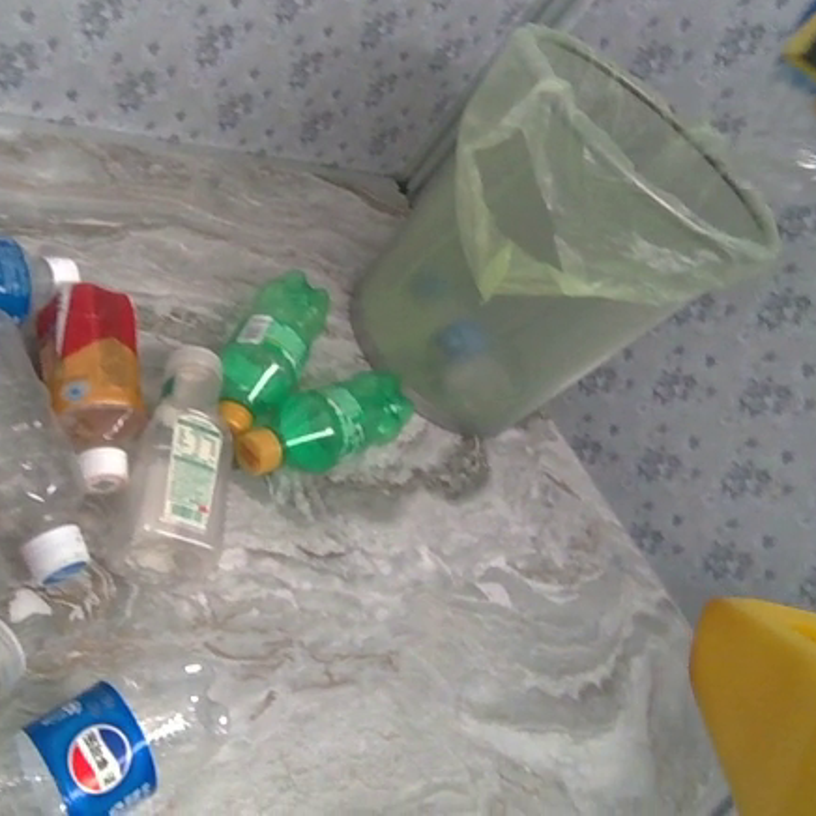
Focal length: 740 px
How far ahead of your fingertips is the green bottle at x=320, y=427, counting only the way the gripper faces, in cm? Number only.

38.2

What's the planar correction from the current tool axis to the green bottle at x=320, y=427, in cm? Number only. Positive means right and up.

(0.2, -19.0)

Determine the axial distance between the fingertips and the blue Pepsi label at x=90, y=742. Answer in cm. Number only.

14.7

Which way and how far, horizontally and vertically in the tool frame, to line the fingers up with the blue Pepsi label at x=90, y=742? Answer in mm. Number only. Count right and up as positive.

(-99, -213)

